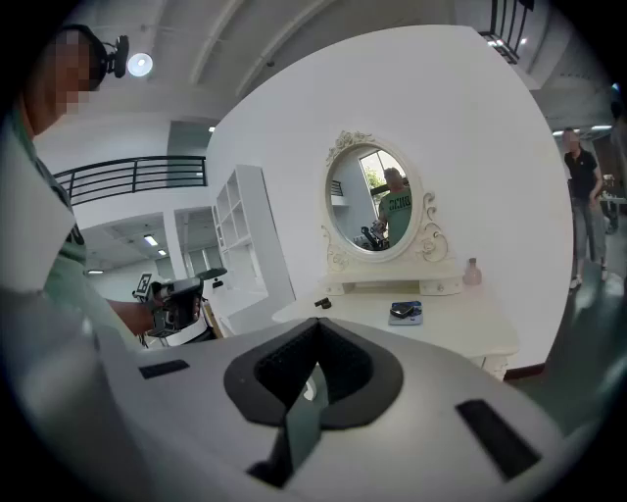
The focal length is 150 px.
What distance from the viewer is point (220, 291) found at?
1.907 metres

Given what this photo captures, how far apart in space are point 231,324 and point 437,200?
1466 mm

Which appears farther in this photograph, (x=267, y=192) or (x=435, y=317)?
(x=267, y=192)

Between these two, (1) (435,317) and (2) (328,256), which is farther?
(2) (328,256)

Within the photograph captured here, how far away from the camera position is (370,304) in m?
0.627

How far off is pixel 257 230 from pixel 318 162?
0.752 metres

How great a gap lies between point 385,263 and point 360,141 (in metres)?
0.670

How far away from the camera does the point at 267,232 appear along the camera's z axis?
1291 mm

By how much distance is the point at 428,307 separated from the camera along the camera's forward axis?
1.487ft

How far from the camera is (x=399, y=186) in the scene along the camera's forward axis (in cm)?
64.8

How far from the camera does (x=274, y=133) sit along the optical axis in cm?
111.8

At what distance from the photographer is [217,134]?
2190 mm

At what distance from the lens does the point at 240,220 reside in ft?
4.562

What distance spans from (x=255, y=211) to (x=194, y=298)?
3.589 feet

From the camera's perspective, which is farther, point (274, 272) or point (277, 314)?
point (274, 272)

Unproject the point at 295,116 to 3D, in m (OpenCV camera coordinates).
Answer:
(-0.156, -1.033, 0.934)

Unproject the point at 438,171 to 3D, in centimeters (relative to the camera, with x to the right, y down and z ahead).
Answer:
(55.5, -34.3, 50.7)

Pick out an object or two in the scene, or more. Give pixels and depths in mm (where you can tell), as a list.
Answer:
- bottle (472, 272)
- blue case (406, 321): 429 mm
